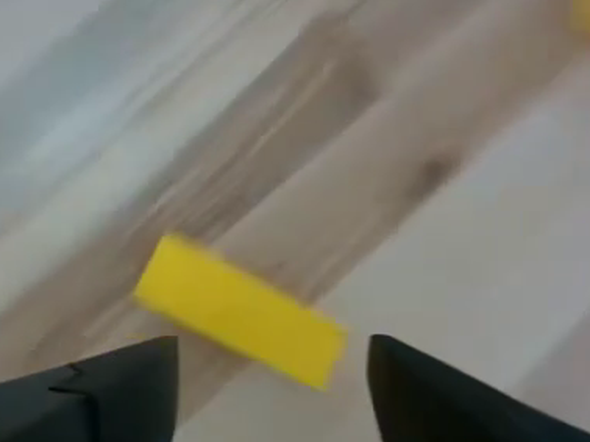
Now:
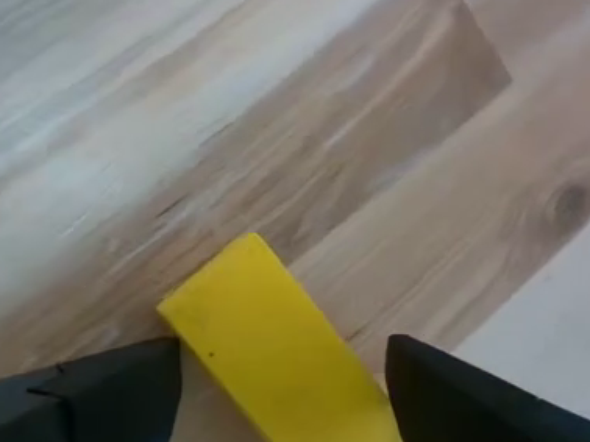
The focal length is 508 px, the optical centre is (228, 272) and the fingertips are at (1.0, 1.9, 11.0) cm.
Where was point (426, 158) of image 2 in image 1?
[321, 153]
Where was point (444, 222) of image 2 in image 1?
[336, 193]
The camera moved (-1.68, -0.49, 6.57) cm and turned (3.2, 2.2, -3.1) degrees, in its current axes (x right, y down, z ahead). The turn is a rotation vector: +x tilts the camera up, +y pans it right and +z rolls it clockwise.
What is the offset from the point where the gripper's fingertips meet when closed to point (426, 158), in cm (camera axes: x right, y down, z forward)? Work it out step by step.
In image 1: (321, 153)
Lens distortion: small
Corrected for the turn = (321, 153) rotated by (-3.2, -2.2, 3.1) degrees = (305, 188)
Parallax in x = 305 - 426 = -121 px
Pixels from centre = 305 - 228 = 77 px
Depth = (focal length * move right - pixels from centre * move ahead) / parallax = (508 * (-1.68) - 77 * 6.57) / (-121) = (-853.44 - 505.89) / (-121) = -1359.33 / (-121) = 11.2 cm
Right of the camera = (x - centre x) * depth / focal length = (426 - 228) * 11.2 / 508 = 4.4 cm
Down from the camera = (y - centre y) * depth / focal length = (158 - 272) * 11.2 / 508 = -2.5 cm
Offset = (right, down, depth) - fingertips = (4.4, -2.5, 11.2) - (1.0, 1.9, 11.0) = (3.4, -4.4, 0.2) cm
Would closing now pinch that exact spot? no
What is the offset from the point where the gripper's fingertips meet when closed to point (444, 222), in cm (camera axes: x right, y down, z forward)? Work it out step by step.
In image 1: (336, 193)
Lens distortion: small
Corrected for the turn = (336, 193) rotated by (-3.2, -2.2, 3.1) degrees = (318, 228)
Parallax in x = 318 - 444 = -126 px
Pixels from centre = 318 - 228 = 90 px
Depth = (focal length * move right - pixels from centre * move ahead) / parallax = (508 * (-1.68) - 90 * 6.57) / (-126) = (-853.44 - 591.3) / (-126) = -1444.74 / (-126) = 11.5 cm
Right of the camera = (x - centre x) * depth / focal length = (444 - 228) * 11.5 / 508 = 4.9 cm
Down from the camera = (y - centre y) * depth / focal length = (222 - 272) * 11.5 / 508 = -1.1 cm
Offset = (right, down, depth) - fingertips = (4.9, -1.1, 11.5) - (1.0, 1.9, 11.0) = (3.9, -3.0, 0.5) cm
Would closing now pinch that exact spot? no
